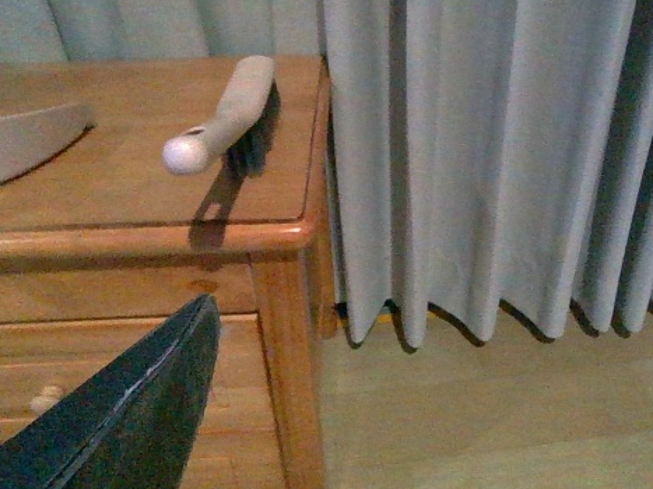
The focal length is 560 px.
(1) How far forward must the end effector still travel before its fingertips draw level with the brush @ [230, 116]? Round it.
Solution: 12 inches from the fingertips.
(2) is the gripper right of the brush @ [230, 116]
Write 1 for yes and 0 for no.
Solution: 1
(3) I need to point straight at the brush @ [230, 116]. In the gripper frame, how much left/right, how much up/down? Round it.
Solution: It's 5 inches left and 3 inches down in the gripper's frame.
